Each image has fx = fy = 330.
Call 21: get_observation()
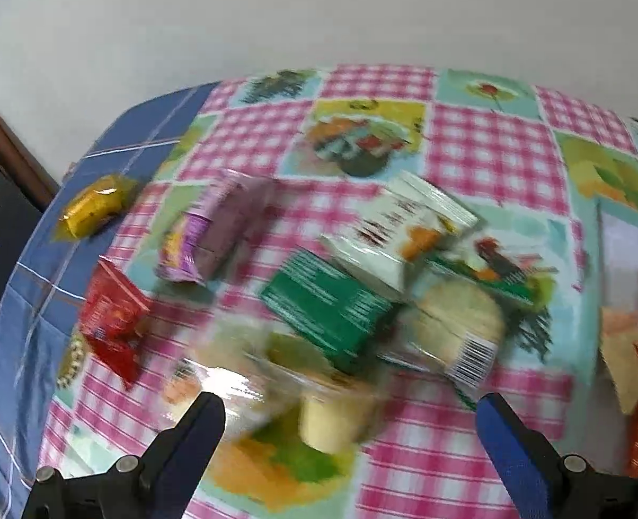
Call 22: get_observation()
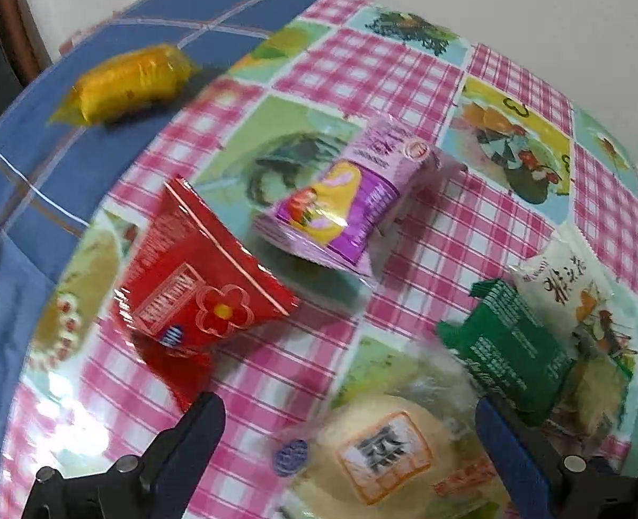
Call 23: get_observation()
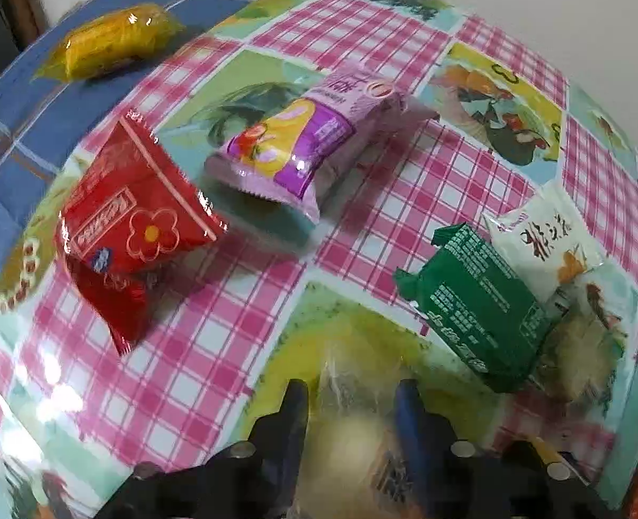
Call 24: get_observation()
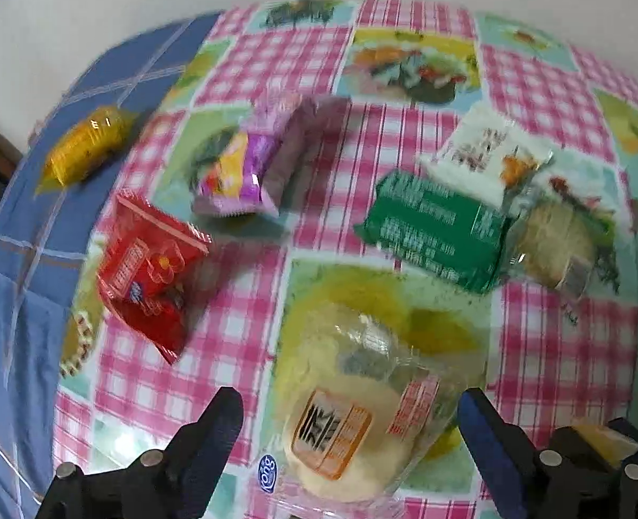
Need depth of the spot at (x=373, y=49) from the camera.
Roughly 9.8 inches
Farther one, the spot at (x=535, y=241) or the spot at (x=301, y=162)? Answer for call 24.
The spot at (x=301, y=162)
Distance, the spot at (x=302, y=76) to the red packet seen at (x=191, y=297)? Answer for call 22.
Roughly 7.6 inches
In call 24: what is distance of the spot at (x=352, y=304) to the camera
Roughly 6.7 inches
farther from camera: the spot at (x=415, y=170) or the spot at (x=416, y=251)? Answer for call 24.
The spot at (x=415, y=170)
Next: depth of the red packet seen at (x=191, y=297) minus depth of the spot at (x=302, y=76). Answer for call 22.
Roughly -4.5 inches
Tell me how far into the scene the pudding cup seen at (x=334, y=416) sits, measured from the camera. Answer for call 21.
Roughly 5.4 inches
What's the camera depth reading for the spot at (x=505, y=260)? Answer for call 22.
Roughly 7.0 inches
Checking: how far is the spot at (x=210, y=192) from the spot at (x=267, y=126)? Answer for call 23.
Roughly 1.8 inches
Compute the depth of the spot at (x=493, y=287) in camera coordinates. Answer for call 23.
Roughly 5.0 inches
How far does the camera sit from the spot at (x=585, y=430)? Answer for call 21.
Roughly 4.8 inches
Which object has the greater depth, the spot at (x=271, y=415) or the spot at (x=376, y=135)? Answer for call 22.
The spot at (x=376, y=135)
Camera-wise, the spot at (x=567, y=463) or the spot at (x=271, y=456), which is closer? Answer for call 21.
The spot at (x=567, y=463)
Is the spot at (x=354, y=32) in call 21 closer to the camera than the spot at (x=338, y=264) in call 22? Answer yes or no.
No
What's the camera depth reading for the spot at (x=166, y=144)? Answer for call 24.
Roughly 9.5 inches
